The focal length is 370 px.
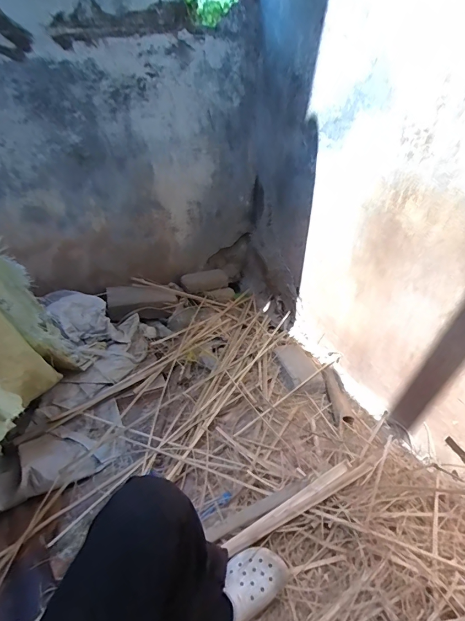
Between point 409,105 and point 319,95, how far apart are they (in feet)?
1.124

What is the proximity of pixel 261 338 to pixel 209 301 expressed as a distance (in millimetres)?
303

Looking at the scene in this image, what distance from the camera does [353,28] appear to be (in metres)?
0.886

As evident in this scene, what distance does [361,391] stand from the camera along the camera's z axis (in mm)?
1232

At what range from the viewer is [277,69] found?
46.78 inches

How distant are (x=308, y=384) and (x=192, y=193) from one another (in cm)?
86.8

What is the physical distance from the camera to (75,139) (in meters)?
1.201

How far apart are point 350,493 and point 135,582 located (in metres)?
0.581

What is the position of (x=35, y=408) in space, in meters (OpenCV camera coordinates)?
(-0.562, 0.279, 1.053)

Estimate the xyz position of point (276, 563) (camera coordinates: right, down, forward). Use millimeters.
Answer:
(87, 502, 732)

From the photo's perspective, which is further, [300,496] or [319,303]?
[319,303]

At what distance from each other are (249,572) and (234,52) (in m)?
1.486

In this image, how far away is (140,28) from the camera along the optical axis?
1135 mm

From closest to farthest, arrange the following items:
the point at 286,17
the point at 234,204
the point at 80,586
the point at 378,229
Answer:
the point at 80,586
the point at 378,229
the point at 286,17
the point at 234,204

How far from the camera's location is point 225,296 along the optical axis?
1.625 metres

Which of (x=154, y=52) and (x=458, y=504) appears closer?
(x=458, y=504)

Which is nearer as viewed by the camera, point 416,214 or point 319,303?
point 416,214

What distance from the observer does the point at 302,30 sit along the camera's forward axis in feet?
3.544

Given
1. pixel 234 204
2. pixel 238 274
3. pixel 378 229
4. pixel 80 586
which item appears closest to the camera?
pixel 80 586

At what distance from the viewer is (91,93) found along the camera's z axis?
113.0 centimetres

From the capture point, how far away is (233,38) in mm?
1227

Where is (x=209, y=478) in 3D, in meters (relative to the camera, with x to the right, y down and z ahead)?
(-0.061, 0.441, 0.967)

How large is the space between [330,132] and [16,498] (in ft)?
4.085
